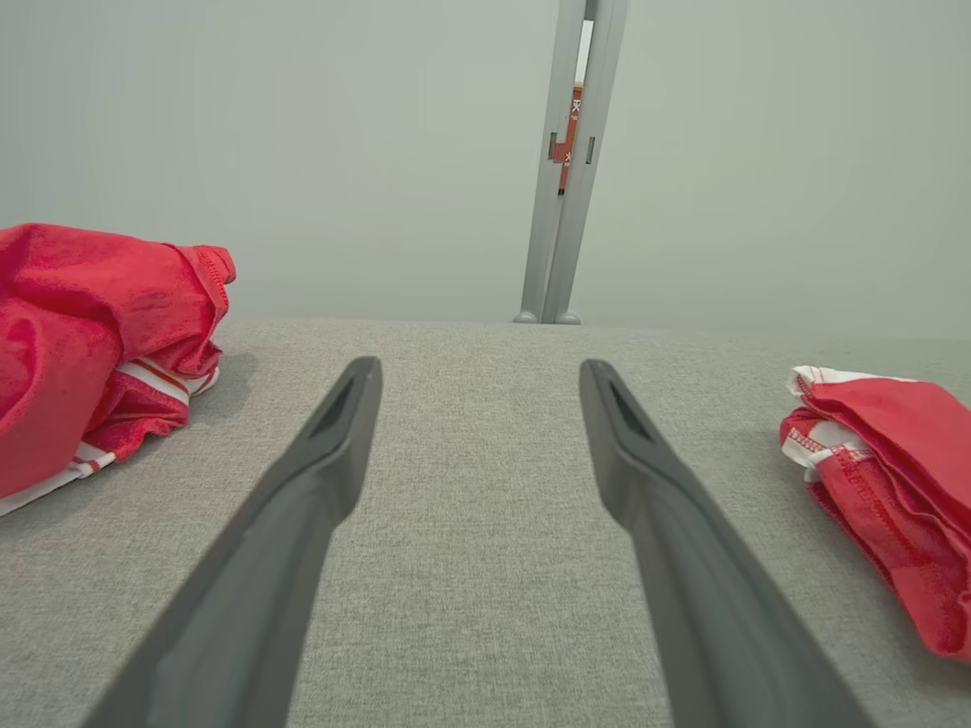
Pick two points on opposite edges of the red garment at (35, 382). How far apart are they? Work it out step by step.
Actual size ≈ 12.9 cm
Endpoints: (21, 488), (56, 227)
Size in pixels = √((56 − 21)² + (488 − 227)²) = 263 px
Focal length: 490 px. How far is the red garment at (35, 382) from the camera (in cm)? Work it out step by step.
Depth = focal length × actual size / size in pixels = 490 × 12.9 / 263 = 24.0 cm
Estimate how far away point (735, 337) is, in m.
0.456
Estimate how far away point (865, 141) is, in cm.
67.2
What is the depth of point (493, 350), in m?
0.398
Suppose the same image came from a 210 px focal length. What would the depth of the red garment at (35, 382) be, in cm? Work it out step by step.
Depth = focal length × actual size / size in pixels = 210 × 12.9 / 263 = 10.3 cm
